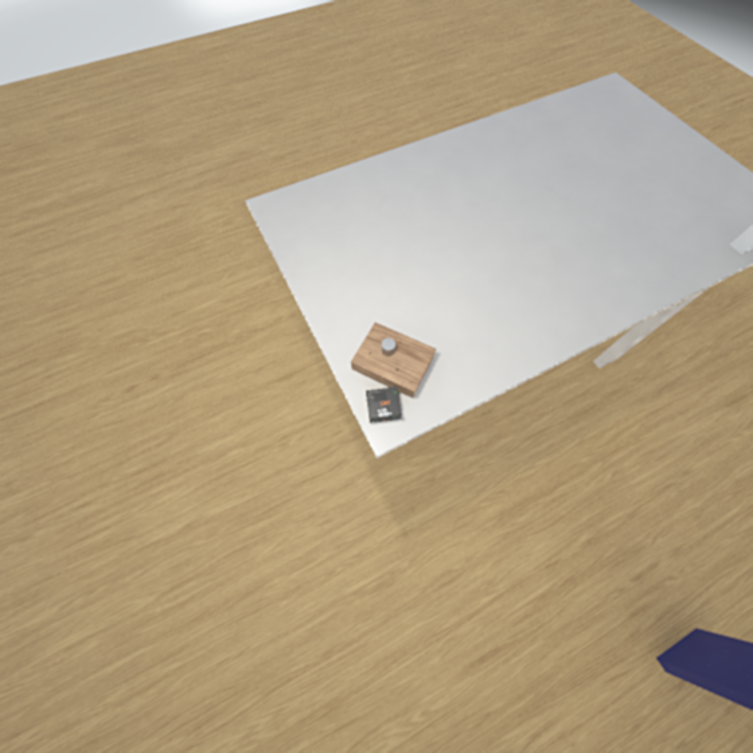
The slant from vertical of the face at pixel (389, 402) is 90°.
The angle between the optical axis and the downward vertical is 24°.
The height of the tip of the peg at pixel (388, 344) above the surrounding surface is 41 mm.
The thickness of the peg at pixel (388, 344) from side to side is 39 mm.
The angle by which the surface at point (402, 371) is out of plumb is 89°.
